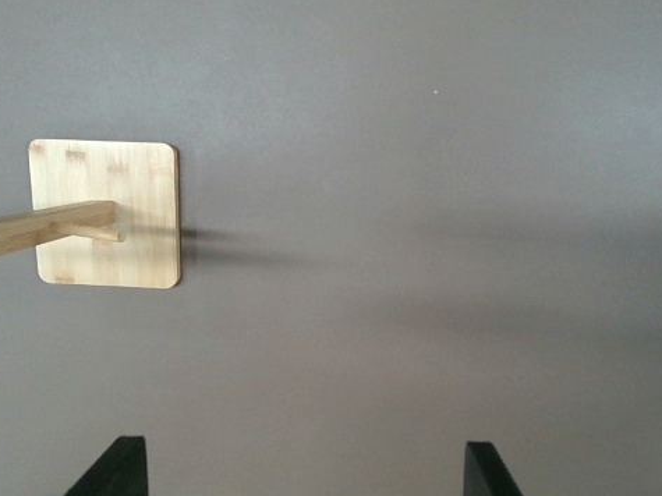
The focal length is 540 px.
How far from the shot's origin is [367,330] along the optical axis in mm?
616

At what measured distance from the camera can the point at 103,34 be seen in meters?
0.574

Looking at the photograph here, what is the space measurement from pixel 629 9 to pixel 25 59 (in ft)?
2.063

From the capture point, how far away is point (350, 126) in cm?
57.9

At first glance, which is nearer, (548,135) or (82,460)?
(548,135)

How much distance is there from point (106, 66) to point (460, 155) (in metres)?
0.387

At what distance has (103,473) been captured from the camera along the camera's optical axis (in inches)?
4.95

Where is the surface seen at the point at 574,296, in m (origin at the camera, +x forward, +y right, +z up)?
(0.599, 0.274, -0.054)

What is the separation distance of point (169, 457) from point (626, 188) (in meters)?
0.614

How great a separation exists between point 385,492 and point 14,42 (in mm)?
658

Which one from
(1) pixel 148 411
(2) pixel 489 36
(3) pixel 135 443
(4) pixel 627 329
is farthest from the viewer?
(1) pixel 148 411

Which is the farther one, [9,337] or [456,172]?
[9,337]

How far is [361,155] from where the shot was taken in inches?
22.96

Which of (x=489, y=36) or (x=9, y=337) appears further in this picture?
(x=9, y=337)

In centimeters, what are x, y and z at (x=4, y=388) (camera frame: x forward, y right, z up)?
(64.8, -39.4, -16.9)

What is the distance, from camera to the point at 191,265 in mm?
612

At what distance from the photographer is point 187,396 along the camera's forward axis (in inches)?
25.19

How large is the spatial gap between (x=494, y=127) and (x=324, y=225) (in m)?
0.209

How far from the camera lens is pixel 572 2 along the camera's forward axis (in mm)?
549

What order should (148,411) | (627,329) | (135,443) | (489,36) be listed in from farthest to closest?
(148,411) → (627,329) → (489,36) → (135,443)

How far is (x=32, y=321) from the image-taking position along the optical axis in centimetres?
63.2

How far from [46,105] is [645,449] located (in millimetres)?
789

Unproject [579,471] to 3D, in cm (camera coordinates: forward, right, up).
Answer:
(63.4, 30.0, -27.0)
